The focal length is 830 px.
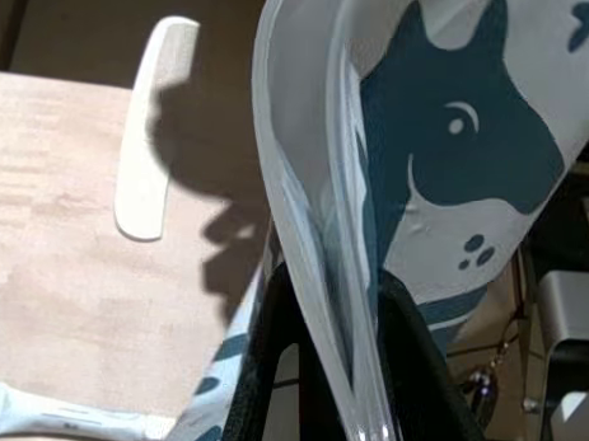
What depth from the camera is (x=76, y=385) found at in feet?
1.059

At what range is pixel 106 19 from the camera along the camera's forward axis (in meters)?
1.680

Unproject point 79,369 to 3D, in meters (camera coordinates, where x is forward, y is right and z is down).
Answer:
(0.328, -0.086, 0.060)

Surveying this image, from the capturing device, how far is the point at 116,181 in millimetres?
398

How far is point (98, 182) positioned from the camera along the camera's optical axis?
396 millimetres

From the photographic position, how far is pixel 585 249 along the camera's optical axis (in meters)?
0.537

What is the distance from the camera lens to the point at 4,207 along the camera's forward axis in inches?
14.87

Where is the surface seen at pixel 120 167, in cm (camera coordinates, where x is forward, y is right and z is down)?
(40.2, -8.4, -2.5)

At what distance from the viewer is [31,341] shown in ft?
1.092

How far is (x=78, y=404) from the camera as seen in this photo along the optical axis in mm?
318

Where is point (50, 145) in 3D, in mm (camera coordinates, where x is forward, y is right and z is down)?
(408, -119, -36)

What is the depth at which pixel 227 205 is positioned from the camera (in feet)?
1.308
